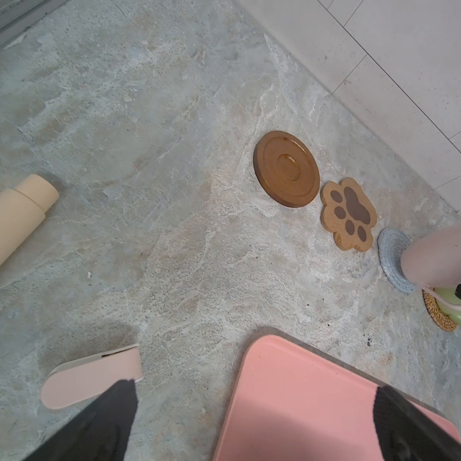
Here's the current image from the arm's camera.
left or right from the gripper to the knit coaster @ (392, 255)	Right
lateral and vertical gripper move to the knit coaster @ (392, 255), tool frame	0.23 m right; 0.13 m down
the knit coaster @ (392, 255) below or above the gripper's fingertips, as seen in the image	Above
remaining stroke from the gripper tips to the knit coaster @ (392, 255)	0.32 m
